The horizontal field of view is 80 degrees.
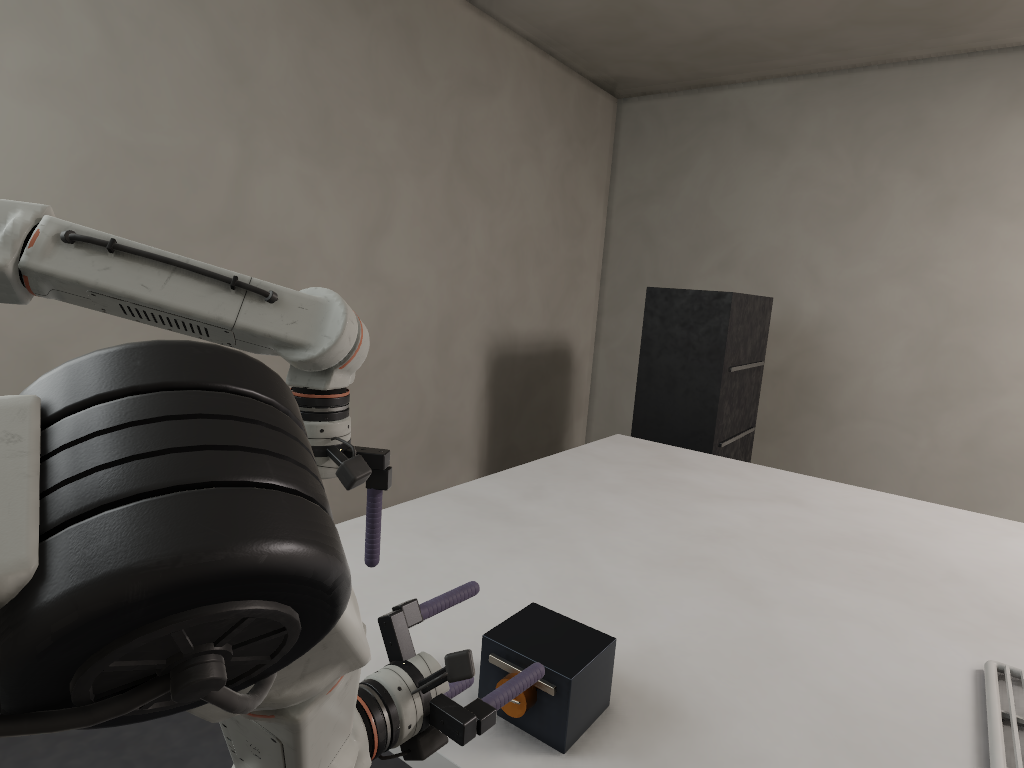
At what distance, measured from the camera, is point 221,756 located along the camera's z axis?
1692 millimetres

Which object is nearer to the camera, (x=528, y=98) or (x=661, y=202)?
(x=528, y=98)

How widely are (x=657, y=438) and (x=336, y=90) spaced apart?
2.048 m

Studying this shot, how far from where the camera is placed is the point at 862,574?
1.434 m

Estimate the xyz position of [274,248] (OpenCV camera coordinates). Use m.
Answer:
(-0.912, -0.520, 2.335)

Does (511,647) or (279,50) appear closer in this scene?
(511,647)

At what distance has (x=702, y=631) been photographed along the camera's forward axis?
1.132m

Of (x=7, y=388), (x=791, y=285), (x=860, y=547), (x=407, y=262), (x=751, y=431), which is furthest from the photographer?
(x=791, y=285)

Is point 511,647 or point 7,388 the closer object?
point 511,647

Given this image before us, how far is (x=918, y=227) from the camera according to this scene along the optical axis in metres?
3.275

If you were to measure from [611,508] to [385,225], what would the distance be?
1702 mm

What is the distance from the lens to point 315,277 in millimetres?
2500

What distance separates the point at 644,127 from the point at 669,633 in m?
3.789

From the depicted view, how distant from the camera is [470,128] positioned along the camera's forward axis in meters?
3.101

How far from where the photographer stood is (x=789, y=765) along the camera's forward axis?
81.5 cm

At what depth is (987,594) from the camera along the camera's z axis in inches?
54.25

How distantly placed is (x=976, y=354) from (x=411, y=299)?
2.929 metres

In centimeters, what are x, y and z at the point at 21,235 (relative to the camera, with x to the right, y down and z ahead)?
(-44.0, -13.3, 54.6)

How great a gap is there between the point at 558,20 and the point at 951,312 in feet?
8.384

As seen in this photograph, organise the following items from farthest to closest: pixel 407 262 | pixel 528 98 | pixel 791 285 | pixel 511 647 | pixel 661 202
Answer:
pixel 661 202 → pixel 791 285 → pixel 528 98 → pixel 407 262 → pixel 511 647

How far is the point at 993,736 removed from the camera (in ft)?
2.864

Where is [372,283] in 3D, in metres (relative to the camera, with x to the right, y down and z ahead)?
(-0.629, -0.453, 2.744)

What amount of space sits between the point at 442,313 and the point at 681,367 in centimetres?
122.5
